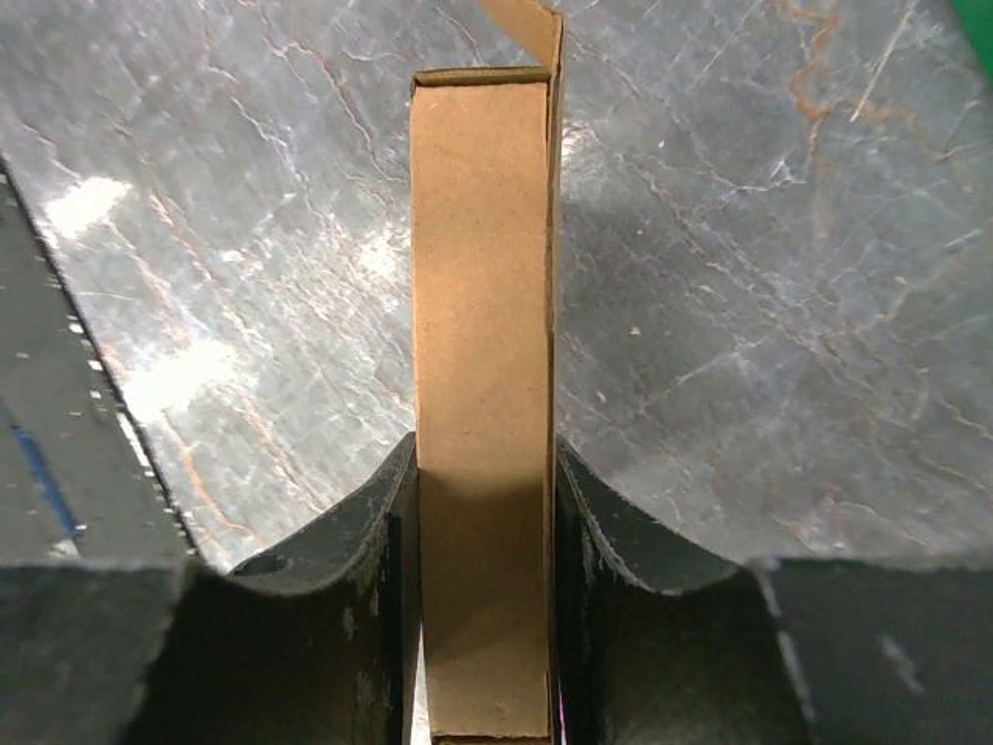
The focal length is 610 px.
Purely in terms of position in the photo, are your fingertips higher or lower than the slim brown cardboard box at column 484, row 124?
The fingertips are lower in the photo.
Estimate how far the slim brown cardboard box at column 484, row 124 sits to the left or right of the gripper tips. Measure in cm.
Maybe 0.1 centimetres right.
